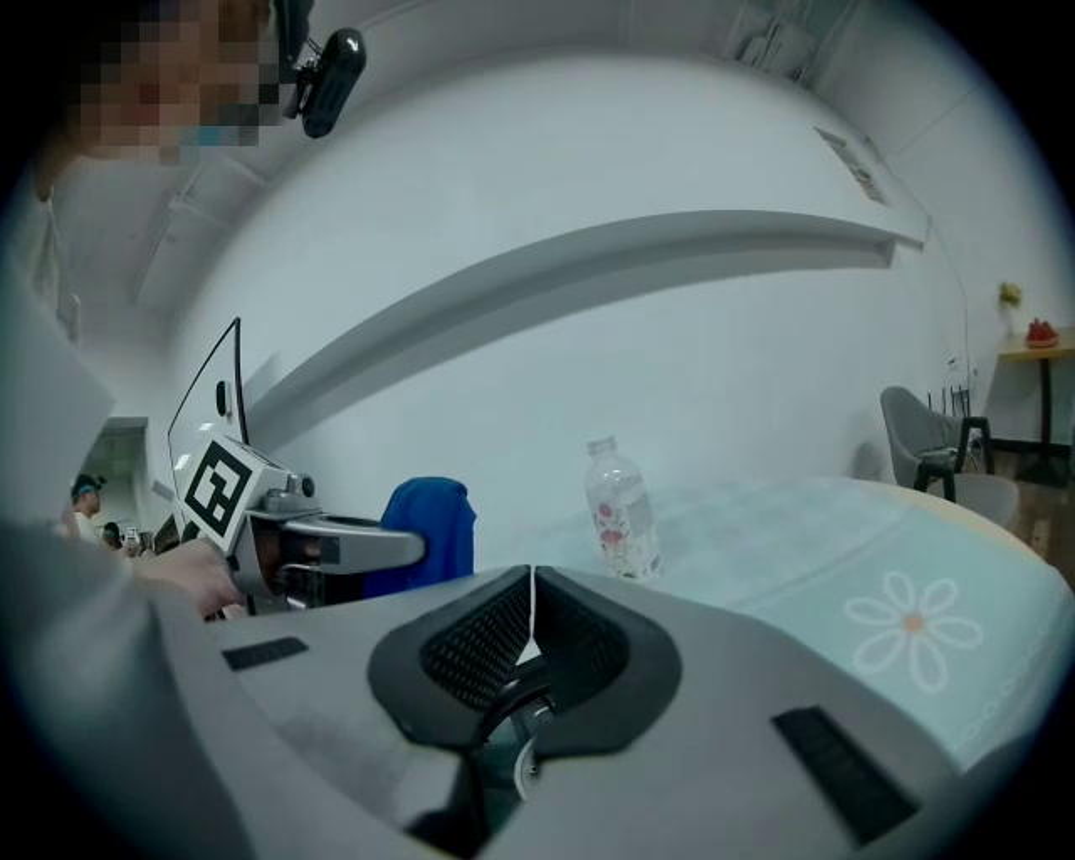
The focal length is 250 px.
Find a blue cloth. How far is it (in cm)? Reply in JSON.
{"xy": [434, 509], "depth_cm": 18.6}
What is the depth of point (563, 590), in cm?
8.5
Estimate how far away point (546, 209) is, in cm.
54.2
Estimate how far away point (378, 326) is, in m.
0.657
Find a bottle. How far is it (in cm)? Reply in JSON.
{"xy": [617, 498], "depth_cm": 31.6}
